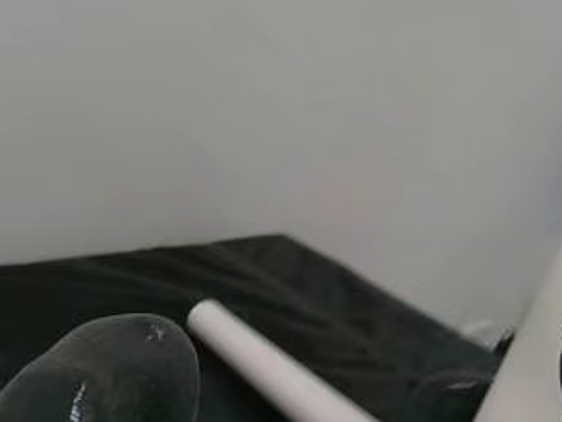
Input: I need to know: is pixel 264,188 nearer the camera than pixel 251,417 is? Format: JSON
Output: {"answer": false}
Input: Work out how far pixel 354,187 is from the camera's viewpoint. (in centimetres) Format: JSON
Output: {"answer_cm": 88.8}
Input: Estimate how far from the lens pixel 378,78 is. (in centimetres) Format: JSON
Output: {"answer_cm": 85.0}
